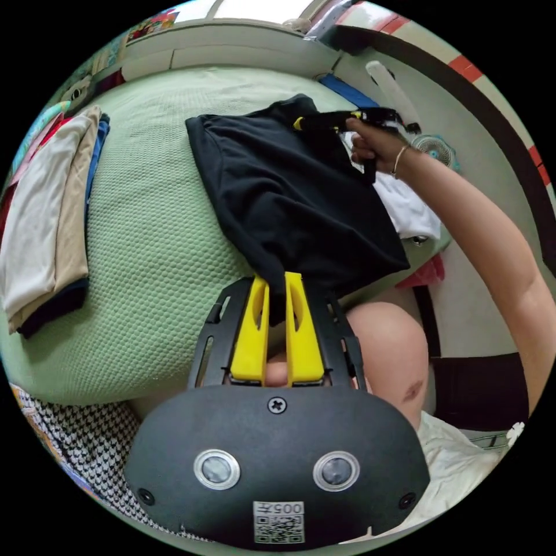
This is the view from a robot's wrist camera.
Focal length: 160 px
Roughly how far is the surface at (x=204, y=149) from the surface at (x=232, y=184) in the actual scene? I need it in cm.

Estimated: 10 cm.

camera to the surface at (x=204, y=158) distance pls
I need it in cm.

Close to 18 cm.

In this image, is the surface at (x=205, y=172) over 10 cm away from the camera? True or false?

True

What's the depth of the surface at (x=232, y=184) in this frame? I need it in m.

I'd say 0.17 m.

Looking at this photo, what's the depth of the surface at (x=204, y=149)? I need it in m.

The surface at (x=204, y=149) sits about 0.18 m away.

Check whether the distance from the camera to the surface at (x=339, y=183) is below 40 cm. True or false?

True

